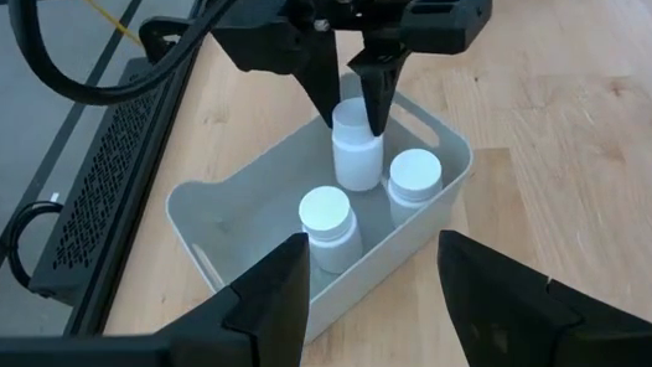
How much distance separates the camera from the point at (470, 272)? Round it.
0.08 m, roughly.
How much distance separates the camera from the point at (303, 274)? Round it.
0.09 m, roughly.
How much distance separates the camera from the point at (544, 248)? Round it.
0.31 m, roughly.
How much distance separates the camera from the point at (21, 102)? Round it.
1.99 m, roughly.
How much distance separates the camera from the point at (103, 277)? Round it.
0.34 m, roughly.
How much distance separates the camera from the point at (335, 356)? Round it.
0.29 m, roughly.
